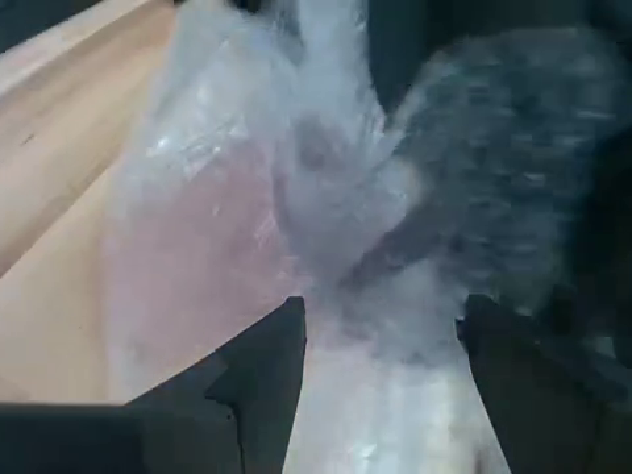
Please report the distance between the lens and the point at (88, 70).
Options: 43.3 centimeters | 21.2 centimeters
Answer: 21.2 centimeters
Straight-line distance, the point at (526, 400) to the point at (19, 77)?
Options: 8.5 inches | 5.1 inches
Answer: 8.5 inches
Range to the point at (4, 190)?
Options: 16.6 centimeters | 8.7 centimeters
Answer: 16.6 centimeters
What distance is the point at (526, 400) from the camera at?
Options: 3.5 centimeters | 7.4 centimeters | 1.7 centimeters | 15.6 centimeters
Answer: 7.4 centimeters
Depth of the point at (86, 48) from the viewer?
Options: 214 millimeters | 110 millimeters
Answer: 214 millimeters
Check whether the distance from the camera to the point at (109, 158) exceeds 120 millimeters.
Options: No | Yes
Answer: Yes
